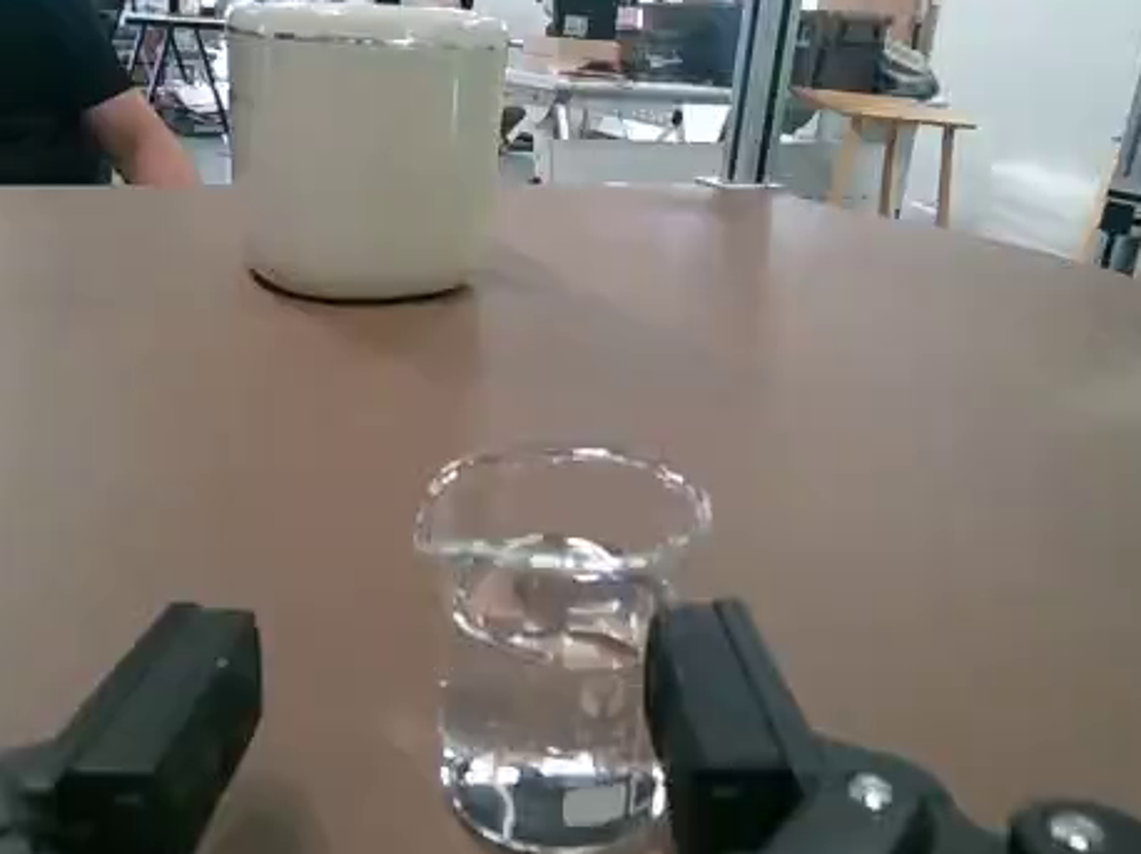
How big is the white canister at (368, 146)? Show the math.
Real size ≈ 13.7 cm
Endpoints: (368, 6), (368, 300)
Size in the image = 300 - 6 = 294 px
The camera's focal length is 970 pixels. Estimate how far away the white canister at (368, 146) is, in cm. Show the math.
Distance from the camera = focal length * real size / size in the image = 970 * 13.7 / 294 = 45.2 cm
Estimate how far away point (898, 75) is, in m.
3.05
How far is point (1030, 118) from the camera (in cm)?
357.5
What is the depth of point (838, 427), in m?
0.37
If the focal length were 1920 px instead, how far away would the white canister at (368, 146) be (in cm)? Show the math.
Distance from the camera = focal length * real size / size in the image = 1920 * 13.7 / 294 = 89.5 cm
